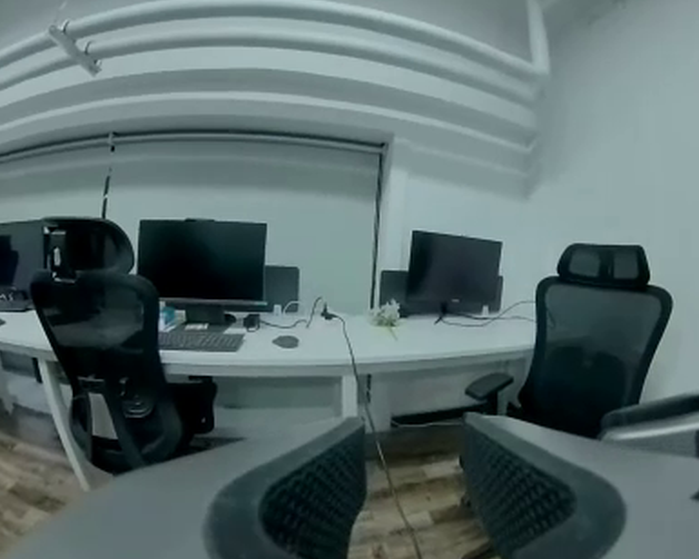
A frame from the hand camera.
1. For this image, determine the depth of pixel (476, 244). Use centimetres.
~138.7 cm
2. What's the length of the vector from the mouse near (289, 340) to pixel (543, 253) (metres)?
~1.575 m
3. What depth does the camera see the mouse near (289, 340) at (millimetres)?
~959 mm
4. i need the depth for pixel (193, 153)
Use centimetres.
~152.2 cm
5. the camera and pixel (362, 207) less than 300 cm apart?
Yep
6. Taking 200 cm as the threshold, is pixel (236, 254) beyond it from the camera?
Nope
